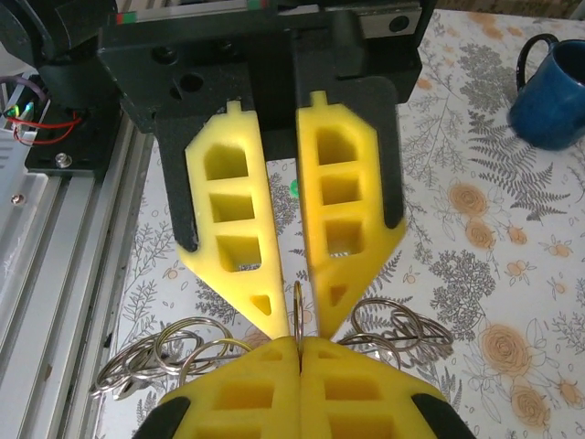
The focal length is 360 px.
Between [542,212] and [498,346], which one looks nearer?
[498,346]

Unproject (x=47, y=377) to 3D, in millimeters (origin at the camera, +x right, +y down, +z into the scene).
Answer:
(-175, 111, 249)

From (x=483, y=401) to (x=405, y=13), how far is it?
27.8 centimetres

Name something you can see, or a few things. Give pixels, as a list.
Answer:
- thin ring (298, 311)

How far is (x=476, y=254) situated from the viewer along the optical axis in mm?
332

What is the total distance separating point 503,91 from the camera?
46.1 cm

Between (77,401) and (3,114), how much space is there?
0.880 ft

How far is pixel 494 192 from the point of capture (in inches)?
14.66

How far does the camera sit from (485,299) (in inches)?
12.20

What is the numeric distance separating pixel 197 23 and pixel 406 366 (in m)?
0.261

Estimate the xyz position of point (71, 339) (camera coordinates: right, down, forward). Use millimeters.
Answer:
(-166, 89, 262)

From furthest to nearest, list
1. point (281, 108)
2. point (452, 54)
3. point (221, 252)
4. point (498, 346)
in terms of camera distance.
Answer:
point (452, 54) > point (498, 346) > point (281, 108) > point (221, 252)

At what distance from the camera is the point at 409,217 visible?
0.345 m

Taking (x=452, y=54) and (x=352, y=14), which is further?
(x=452, y=54)

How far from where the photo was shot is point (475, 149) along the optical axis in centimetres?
40.1

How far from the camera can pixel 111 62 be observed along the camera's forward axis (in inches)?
3.72

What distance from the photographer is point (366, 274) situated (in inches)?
3.66

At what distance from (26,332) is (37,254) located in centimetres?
6.4
